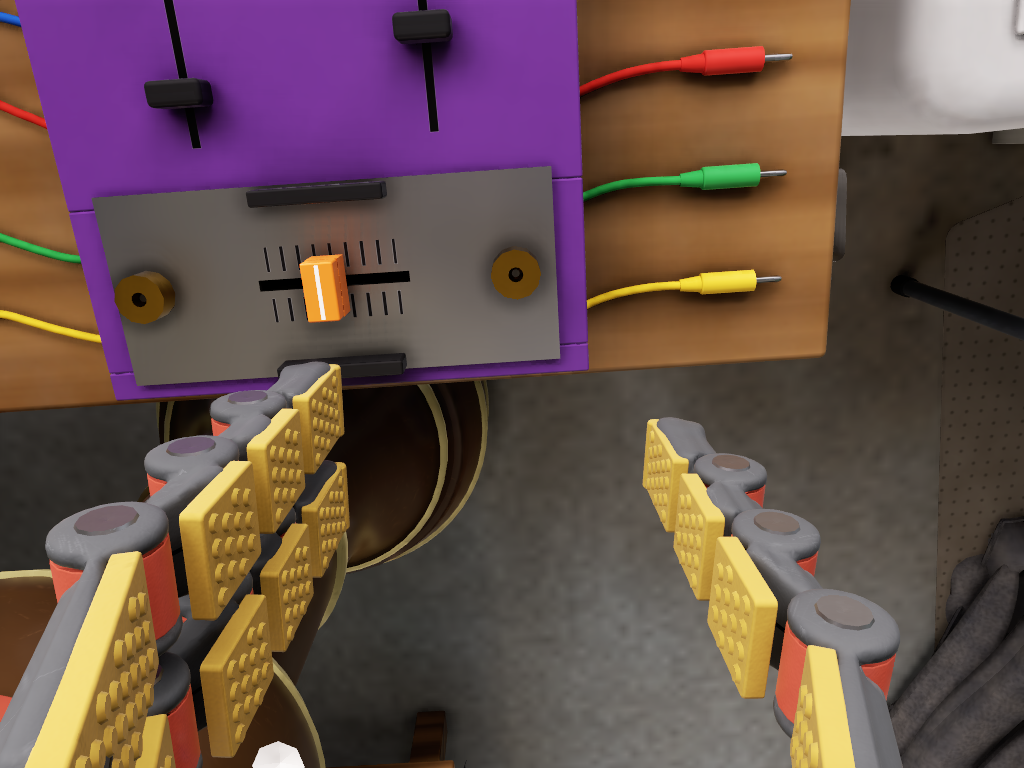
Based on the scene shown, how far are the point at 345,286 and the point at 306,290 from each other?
0.062 feet

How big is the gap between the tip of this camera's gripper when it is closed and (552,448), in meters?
1.186

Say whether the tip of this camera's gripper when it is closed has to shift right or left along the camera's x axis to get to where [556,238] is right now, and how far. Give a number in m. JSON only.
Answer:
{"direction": "right", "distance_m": 0.022}

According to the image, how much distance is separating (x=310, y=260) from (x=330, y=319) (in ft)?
0.076

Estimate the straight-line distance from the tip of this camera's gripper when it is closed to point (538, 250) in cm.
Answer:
14.0

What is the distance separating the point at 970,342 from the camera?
4.212 feet

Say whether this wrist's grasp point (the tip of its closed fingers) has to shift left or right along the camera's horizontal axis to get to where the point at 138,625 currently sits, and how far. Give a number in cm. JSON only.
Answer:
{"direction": "left", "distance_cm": 4.2}

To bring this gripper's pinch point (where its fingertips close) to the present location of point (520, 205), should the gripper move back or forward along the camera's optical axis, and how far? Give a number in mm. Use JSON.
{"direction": "forward", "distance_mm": 112}

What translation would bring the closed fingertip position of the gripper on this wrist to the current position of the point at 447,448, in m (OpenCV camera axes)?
(-0.095, 0.077, 0.947)

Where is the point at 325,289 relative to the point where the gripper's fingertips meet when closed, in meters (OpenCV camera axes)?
(-0.064, -0.057, 0.098)

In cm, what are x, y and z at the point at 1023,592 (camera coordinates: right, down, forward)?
(98.8, 40.3, 140.2)

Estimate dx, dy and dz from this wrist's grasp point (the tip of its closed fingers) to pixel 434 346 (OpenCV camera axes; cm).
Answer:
(-2.7, -3.7, 12.9)

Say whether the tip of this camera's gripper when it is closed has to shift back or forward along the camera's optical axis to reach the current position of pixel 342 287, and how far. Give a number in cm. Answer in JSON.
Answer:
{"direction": "forward", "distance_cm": 10.8}

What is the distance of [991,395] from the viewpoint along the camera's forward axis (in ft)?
4.316

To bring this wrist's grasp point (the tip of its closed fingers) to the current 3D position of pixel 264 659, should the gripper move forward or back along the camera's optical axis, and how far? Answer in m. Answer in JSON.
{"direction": "back", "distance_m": 0.039}

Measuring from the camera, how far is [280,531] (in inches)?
6.03

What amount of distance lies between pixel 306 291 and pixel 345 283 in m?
0.019

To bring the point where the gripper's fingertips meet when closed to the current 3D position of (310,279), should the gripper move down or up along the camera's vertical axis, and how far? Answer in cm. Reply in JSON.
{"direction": "up", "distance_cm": 6.0}

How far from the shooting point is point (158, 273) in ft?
0.930

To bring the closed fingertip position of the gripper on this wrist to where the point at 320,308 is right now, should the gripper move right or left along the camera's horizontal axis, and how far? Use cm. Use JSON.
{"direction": "left", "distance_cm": 6.6}
